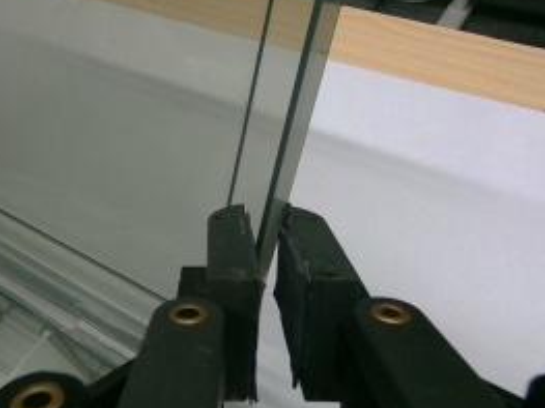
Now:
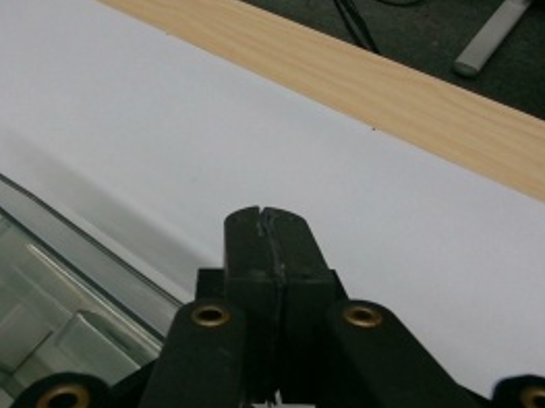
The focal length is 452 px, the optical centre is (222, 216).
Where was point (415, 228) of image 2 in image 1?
[363, 150]
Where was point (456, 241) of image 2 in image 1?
[417, 158]
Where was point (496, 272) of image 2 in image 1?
[472, 187]
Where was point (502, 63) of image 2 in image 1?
hidden
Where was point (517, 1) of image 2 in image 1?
[458, 7]
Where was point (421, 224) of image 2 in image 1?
[370, 144]
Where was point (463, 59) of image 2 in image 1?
hidden
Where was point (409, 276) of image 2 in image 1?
[360, 204]
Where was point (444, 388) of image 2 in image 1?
on the gripper
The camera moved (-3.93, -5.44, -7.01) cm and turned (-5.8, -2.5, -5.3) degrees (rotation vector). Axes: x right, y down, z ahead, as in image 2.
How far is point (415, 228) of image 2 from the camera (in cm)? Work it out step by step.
Match in image 1: (363, 150)
Lens distortion: small
Without the rotation = (363, 150) rotated by (5.8, 2.5, 5.3) degrees = (396, 116)
Disparity in y = 116 - 228 = -112 px
Pixels from centre = 116 - 216 = -100 px
Depth = (focal length · move down - pixels from centre · move ahead) / disparity = (452 · (-5.44) - (-100) · (-7.01)) / (-112) = (-2458.88 - 701) / (-112) = -3159.88 / (-112) = 28.2 cm
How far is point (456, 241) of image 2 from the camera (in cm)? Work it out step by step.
Match in image 1: (417, 158)
Lens distortion: small
Without the rotation = (417, 158) rotated by (5.8, 2.5, 5.3) degrees = (451, 129)
Disparity in y = 129 - 241 = -112 px
Pixels from centre = 129 - 216 = -87 px
Depth = (focal length · move down - pixels from centre · move ahead) / disparity = (452 · (-5.44) - (-87) · (-7.01)) / (-112) = (-2458.88 - 609.87) / (-112) = -3068.75 / (-112) = 27.4 cm
